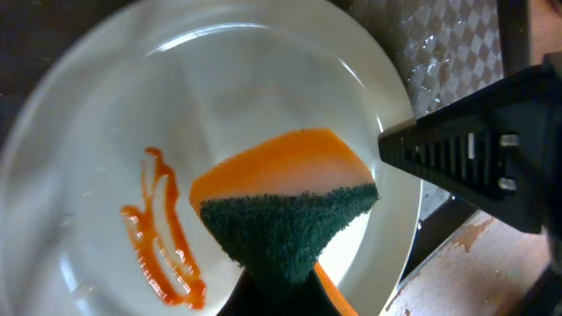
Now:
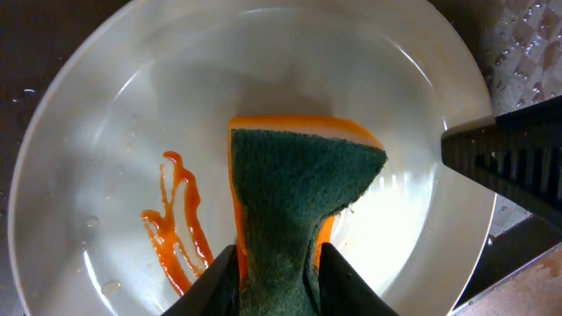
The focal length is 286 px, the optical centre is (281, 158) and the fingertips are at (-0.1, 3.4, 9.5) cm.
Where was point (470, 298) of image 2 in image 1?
[409, 272]
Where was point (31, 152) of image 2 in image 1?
[19, 153]
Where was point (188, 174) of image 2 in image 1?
[168, 169]
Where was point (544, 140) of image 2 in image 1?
[449, 132]
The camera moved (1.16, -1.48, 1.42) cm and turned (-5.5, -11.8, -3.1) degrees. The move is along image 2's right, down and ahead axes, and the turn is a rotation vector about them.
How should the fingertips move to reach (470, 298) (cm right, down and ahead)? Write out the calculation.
Match in image 1: (409, 272)
Lens distortion: small
Without the rotation = (409, 272) rotated by (5.5, 11.8, 3.1) degrees = (475, 262)
Parallax in y = 262 - 298 = -36 px
Pixels from centre = 262 - 158 = 104 px
Depth = (focal length × move down - pixels from centre × move ahead) / parallax = (286 × (-1.48) - 104 × 1.42) / (-36) = (-423.28 - 147.68) / (-36) = -570.96 / (-36) = 15.9 cm
Right of the camera ≈ 10.7 cm
Down from the camera ≈ 7.9 cm
From the fingertips = (right, down, depth) - fingertips = (10.7, 7.9, 15.9) - (-0.1, 3.4, 9.5) = (10.8, 4.5, 6.4) cm
Would closing now pinch that exact spot? no
